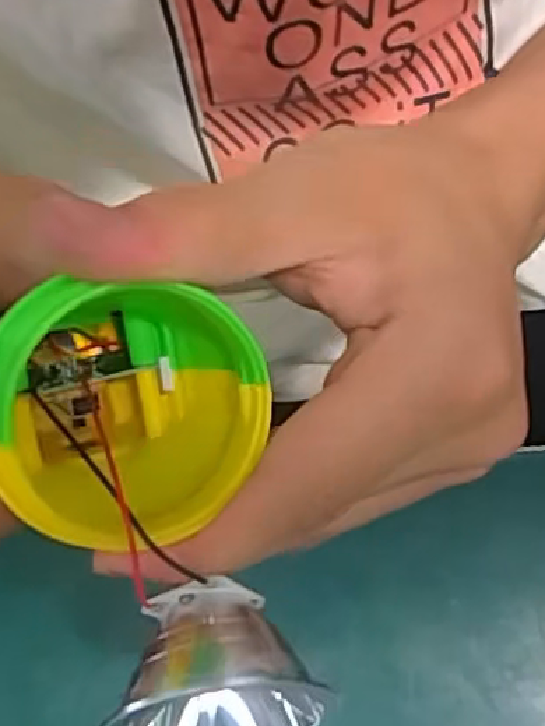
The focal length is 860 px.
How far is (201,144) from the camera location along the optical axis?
0.926 feet

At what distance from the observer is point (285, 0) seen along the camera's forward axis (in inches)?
8.65

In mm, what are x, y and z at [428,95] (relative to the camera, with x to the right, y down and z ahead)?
(53, -90, 286)

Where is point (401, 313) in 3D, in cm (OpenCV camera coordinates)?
(2.5, -0.9, 16.3)

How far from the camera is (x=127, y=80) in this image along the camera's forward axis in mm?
251

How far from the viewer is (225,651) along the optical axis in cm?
15.8

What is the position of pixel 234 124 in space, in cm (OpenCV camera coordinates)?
(-1.1, -7.6, 27.9)

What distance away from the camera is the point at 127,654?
29.4cm

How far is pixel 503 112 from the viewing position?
8.43 inches

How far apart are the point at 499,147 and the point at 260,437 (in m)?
0.100

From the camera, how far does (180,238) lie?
0.148 meters

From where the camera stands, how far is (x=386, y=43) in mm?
262

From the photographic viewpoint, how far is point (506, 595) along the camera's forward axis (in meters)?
0.282
